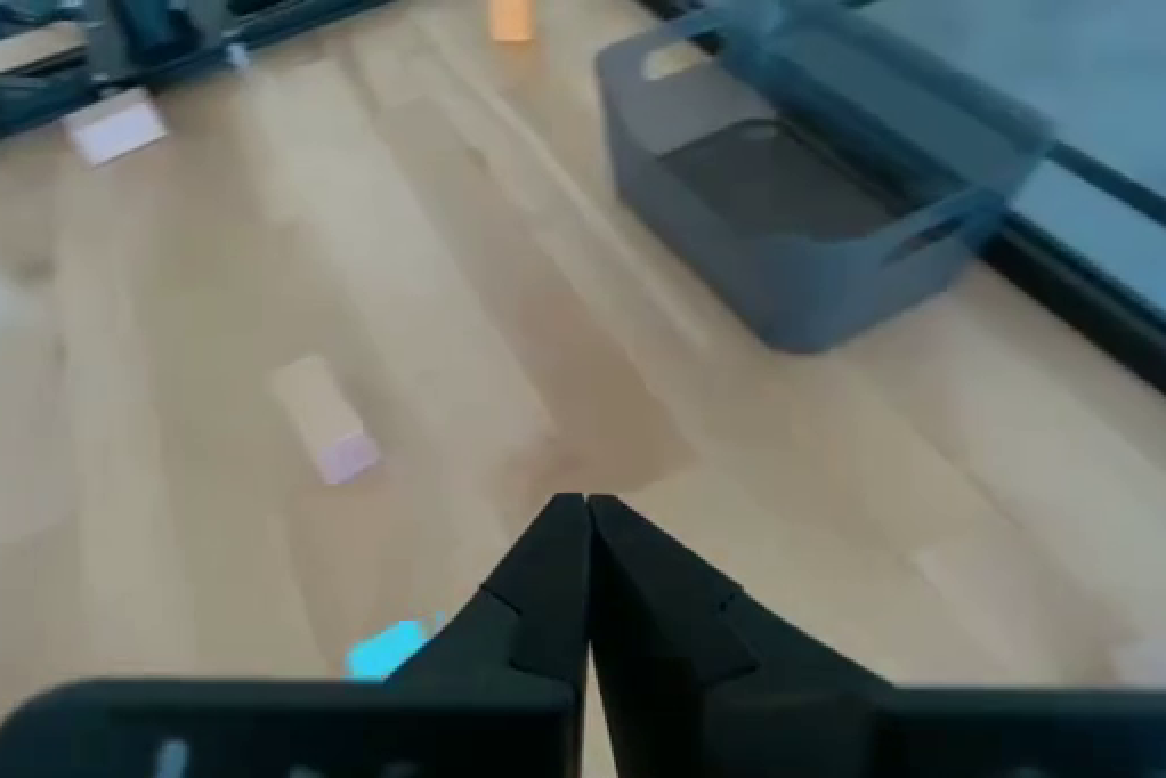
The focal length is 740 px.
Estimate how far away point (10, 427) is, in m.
0.418
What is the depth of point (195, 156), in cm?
55.7
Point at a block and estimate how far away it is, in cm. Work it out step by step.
Location: (343, 452)
Endpoints: (297, 434), (351, 403)
Span in pixels = sqrt((351 - 297)^2 + (434 - 403)^2) = 62 px
Real span: about 2.9 cm
Depth = focal length * real span / span in pixels = 740 * 2.9 / 62 = 34.6 cm
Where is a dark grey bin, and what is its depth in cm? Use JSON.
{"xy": [824, 69], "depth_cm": 43.7}
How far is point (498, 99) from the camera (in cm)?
54.6
